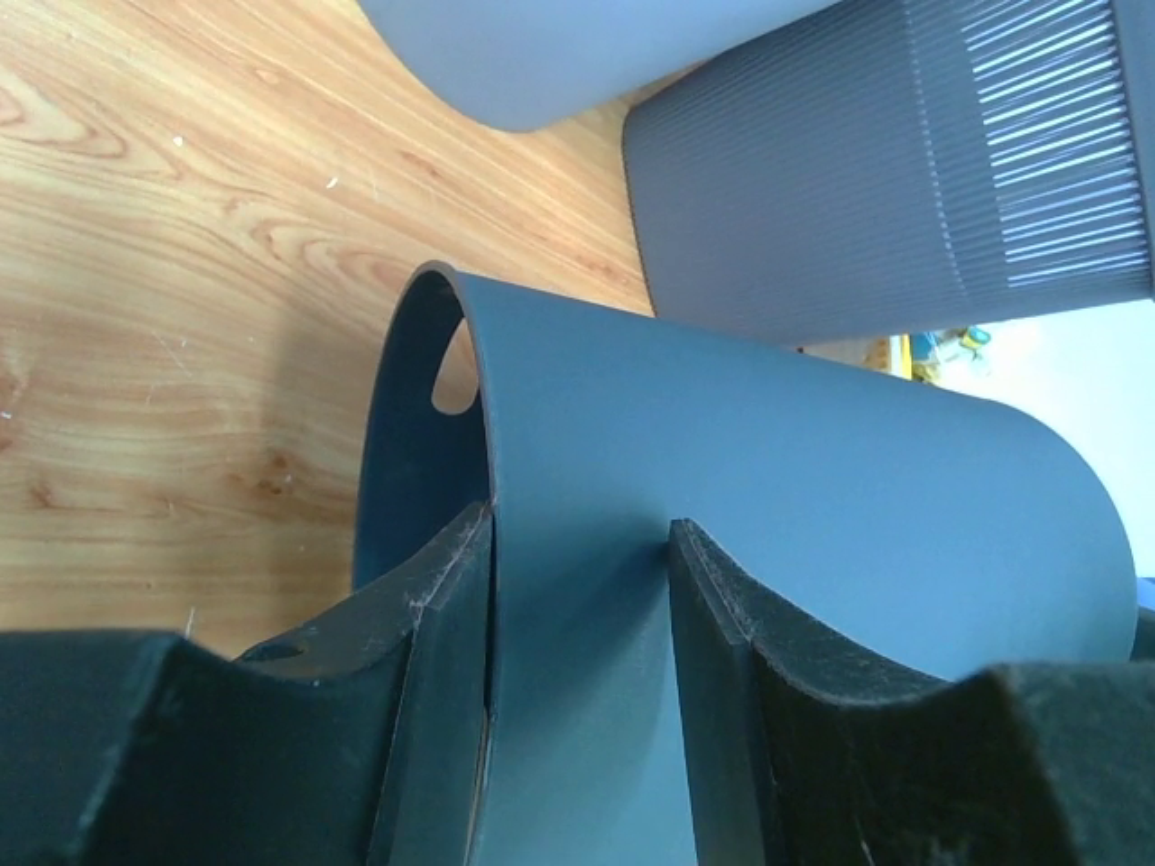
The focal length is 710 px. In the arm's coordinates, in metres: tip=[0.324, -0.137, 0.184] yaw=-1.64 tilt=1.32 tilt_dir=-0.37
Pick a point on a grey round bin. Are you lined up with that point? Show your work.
Grey round bin: pixel (892, 166)
Where the gripper would land, going straight down: (585, 527)
Error right in the image ~ 0.232 m
Error up in the image ~ 0.234 m
Image right, in the arm's axes = (cos(yaw), sin(yaw)) = (cos(-1.64), sin(-1.64)) = (-0.069, -0.998)
Image up, in the arm's axes = (-sin(yaw), cos(yaw)) = (0.998, -0.069)
Move = error right * image right + error up * image up = 0.232 * (-0.069, -0.998) + 0.234 * (0.998, -0.069) = (0.218, -0.248) m
Goal = tip + move = (0.324, -0.137) + (0.218, -0.248) = (0.542, -0.385) m
Length of the move = sqrt(0.218**2 + (-0.248)**2) = 0.330 m
Lined up (within 0.02 m)? 0.330 >= 0.02, so no
